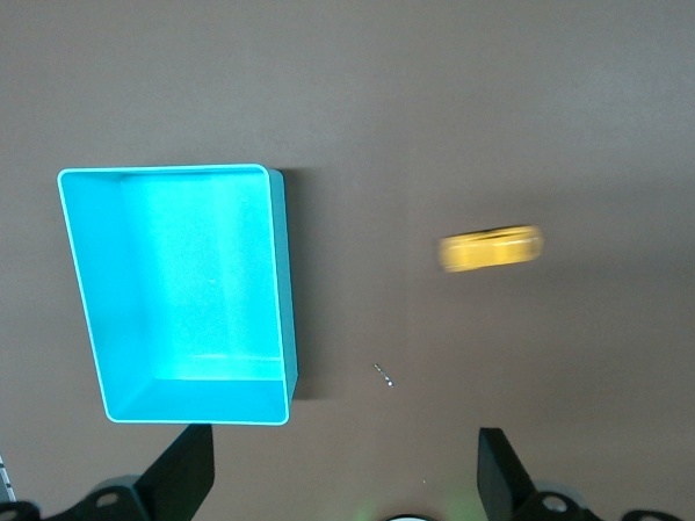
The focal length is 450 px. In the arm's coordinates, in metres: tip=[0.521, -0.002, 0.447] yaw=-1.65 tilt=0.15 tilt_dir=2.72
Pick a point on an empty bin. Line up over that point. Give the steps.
Empty bin: pixel (284, 280)
Spot straight below the gripper: (383, 258)
Gap right in the image ~ -0.117 m
Gap up in the image ~ -0.020 m
Image right, in the arm's axes = (cos(yaw), sin(yaw)) = (cos(-1.65), sin(-1.65)) = (-0.079, -0.997)
Image up, in the arm's axes = (-sin(yaw), cos(yaw)) = (0.997, -0.079)
Move = gap right * image right + gap up * image up = -0.117 * (-0.079, -0.997) + (-0.020) * (0.997, -0.079) = (-0.011, 0.118) m
Goal = tip + move = (0.521, -0.002) + (-0.011, 0.118) = (0.510, 0.116) m
Distance to move = sqrt((-0.011)**2 + 0.118**2) = 0.119 m
Lined up before moving (within 0.02 m)? 0.119 >= 0.02, so no
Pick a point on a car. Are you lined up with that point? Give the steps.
Car: pixel (490, 248)
Spot straight below the gripper: (383, 258)
Gap right in the image ~ 0.132 m
Gap up in the image ~ 0.010 m
Image right, in the arm's axes = (cos(yaw), sin(yaw)) = (cos(-1.65), sin(-1.65)) = (-0.079, -0.997)
Image up, in the arm's axes = (-sin(yaw), cos(yaw)) = (0.997, -0.079)
Move = gap right * image right + gap up * image up = 0.132 * (-0.079, -0.997) + 0.010 * (0.997, -0.079) = (0.000, -0.132) m
Goal = tip + move = (0.521, -0.002) + (0.000, -0.132) = (0.521, -0.134) m
Distance to move = sqrt(0.000**2 + (-0.132)**2) = 0.132 m
Lined up (within 0.02 m)? 0.132 >= 0.02, so no
